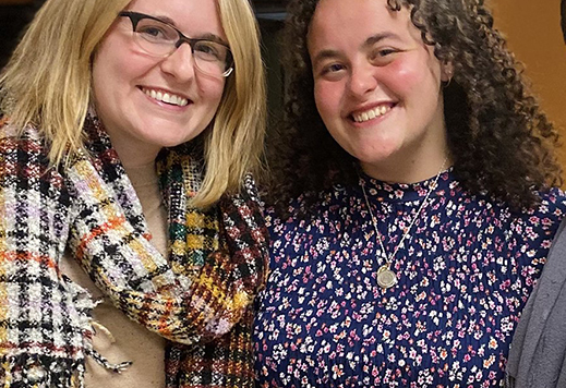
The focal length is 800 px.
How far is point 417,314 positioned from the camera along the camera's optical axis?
117 cm

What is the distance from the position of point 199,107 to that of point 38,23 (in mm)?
252

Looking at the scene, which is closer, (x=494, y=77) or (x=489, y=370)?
(x=489, y=370)

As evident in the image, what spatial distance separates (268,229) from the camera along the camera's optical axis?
135 cm

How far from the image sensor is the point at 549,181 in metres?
1.31

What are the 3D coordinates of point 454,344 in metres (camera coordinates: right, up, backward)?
(0.25, -0.22, -1.13)

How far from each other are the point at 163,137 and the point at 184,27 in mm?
164

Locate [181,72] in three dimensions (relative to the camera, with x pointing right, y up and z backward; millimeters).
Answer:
(-141, 171, -1176)

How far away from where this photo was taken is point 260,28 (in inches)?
53.3

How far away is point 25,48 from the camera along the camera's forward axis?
4.03ft

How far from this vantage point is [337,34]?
1.23 metres

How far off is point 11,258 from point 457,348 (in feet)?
2.01

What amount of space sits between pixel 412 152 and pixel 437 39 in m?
0.18

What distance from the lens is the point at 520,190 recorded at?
1232 mm

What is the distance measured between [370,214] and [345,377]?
0.28 m

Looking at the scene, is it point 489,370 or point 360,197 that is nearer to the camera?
point 489,370

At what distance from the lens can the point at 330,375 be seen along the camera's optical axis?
1.17 m

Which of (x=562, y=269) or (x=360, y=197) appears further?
(x=360, y=197)

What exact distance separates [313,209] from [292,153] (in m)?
0.12

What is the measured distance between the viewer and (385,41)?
1207 mm

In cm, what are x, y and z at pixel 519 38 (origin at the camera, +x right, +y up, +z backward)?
(46, 30, -153)
